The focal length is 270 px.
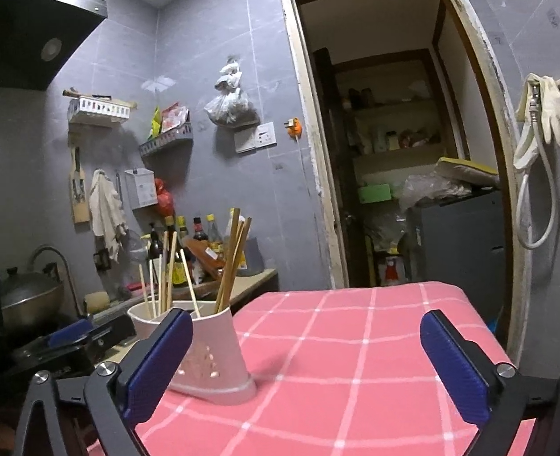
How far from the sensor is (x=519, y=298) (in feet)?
2.311

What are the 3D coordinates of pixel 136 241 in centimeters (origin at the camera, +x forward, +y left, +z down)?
(105.8, 61.3, 5.6)

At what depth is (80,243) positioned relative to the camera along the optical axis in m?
0.805

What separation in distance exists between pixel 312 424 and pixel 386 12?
2.158 meters

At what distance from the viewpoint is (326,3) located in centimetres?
129.0

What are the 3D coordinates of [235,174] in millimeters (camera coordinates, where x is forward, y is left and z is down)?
(1063, 176, -210)

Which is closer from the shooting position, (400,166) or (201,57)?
(201,57)

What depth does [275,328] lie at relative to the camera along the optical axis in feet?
1.604

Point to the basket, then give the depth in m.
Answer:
[212,358], 0.301 m

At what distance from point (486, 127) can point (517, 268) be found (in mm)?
850

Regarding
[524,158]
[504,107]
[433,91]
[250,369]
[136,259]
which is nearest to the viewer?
[250,369]

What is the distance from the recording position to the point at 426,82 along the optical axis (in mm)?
1764

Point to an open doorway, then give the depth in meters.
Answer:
(399, 156), 1.990 meters

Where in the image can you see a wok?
(30,295)

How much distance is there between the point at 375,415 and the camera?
0.230m

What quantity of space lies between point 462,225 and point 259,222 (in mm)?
921

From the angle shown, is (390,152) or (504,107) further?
(390,152)

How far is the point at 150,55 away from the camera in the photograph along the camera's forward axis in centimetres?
115.0

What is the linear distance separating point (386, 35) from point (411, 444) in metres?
2.378

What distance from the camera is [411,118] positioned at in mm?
1898
